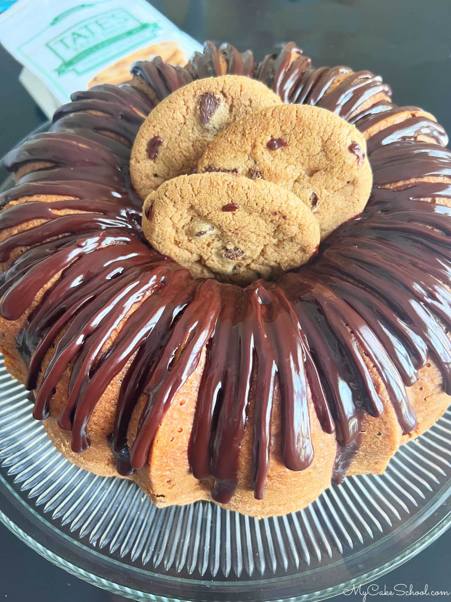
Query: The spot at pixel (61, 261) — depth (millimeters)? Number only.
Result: 261
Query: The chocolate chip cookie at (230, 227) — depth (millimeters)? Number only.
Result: 263
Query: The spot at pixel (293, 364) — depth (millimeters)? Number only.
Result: 244
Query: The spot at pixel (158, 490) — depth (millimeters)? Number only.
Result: 261
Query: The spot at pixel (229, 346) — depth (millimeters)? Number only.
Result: 248
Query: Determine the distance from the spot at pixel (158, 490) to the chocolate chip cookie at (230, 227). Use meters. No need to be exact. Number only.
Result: 0.11
